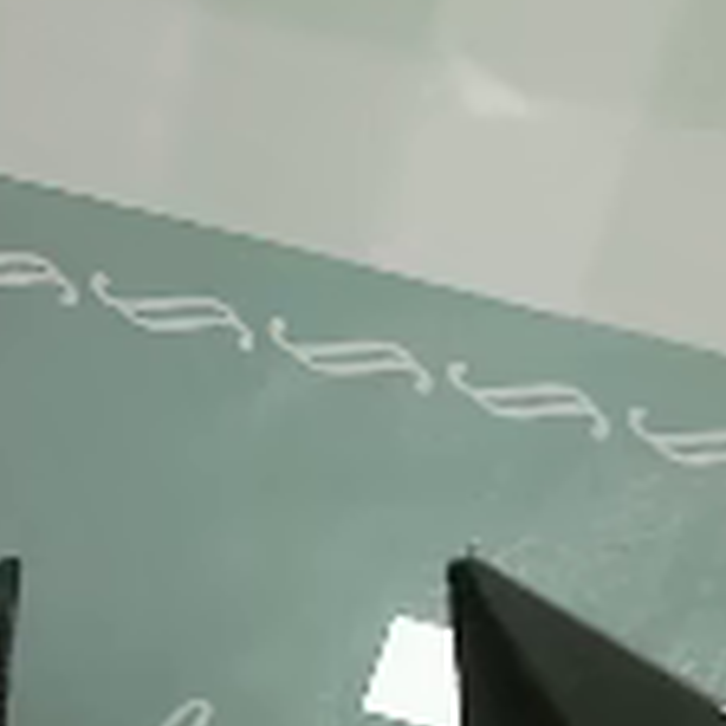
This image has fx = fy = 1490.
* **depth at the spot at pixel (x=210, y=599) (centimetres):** 31
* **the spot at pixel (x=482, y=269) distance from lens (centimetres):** 28
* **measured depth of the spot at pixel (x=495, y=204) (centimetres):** 27
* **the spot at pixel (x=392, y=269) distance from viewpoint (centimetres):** 28
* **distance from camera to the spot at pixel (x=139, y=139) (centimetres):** 27
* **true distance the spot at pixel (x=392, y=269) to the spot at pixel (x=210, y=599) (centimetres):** 8
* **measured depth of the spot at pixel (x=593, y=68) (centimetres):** 26
